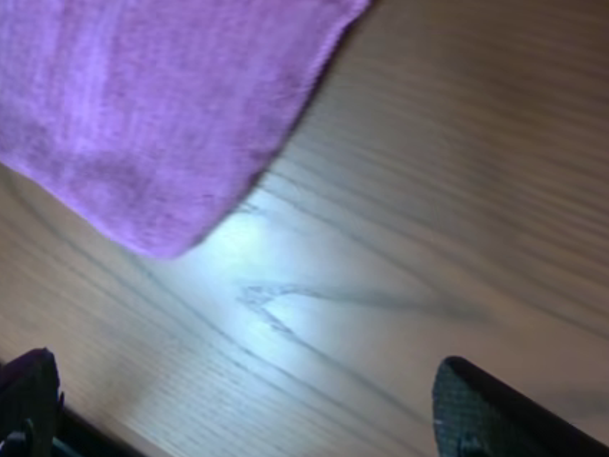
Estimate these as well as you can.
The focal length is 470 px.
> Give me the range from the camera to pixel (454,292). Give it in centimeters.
The depth is 21.6 centimeters.
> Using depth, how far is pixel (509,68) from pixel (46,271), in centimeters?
~27.9 centimeters
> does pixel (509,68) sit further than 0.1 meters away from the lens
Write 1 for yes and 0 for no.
1
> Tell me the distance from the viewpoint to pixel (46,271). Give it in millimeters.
Its depth is about 285 millimeters.
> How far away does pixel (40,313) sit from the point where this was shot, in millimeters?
Roughly 298 millimeters from the viewpoint.
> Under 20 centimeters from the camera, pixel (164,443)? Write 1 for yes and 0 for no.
0
